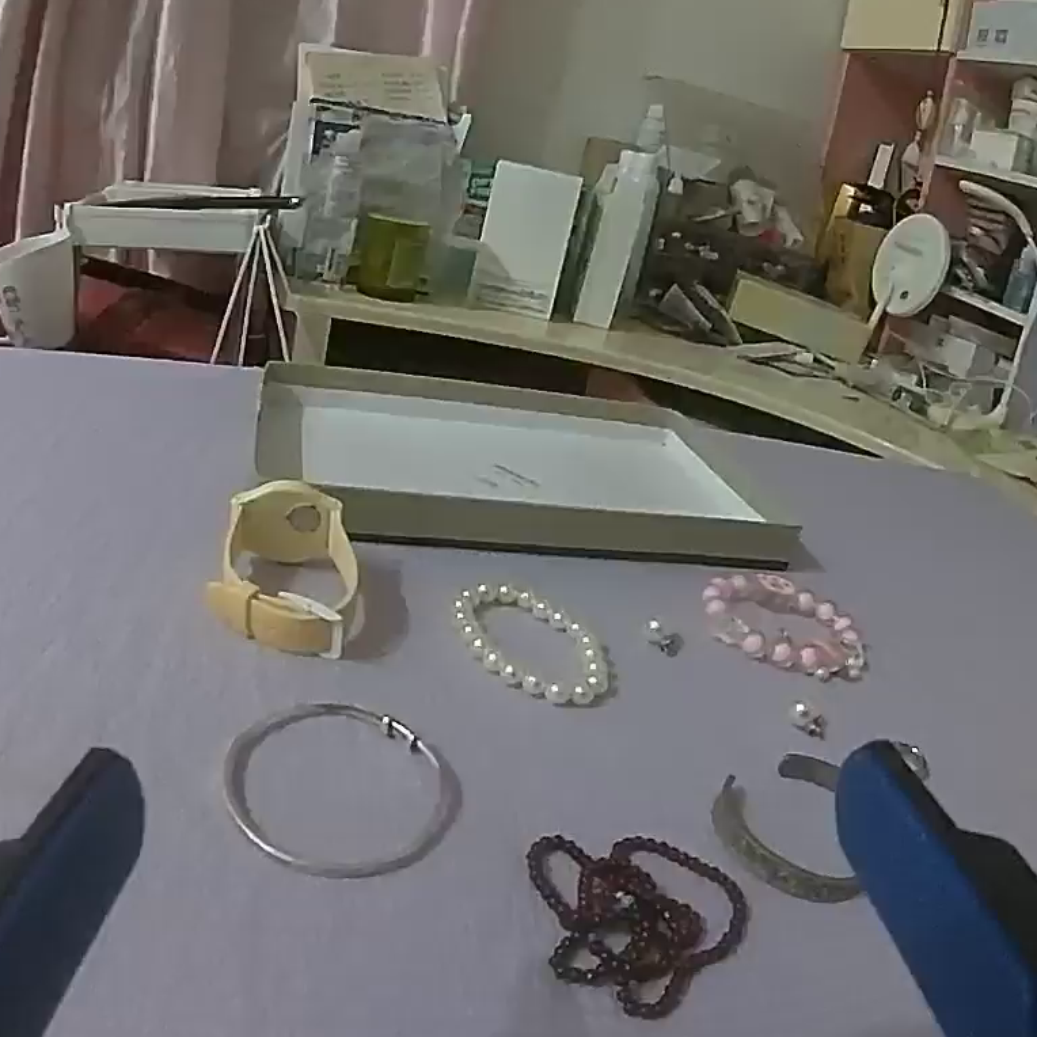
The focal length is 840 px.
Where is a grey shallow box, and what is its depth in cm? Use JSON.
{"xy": [441, 463], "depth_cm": 49.5}
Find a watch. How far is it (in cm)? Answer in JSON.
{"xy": [291, 524], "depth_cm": 34.6}
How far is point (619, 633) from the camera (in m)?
0.364
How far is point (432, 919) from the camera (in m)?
0.208
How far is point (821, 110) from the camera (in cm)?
131.3
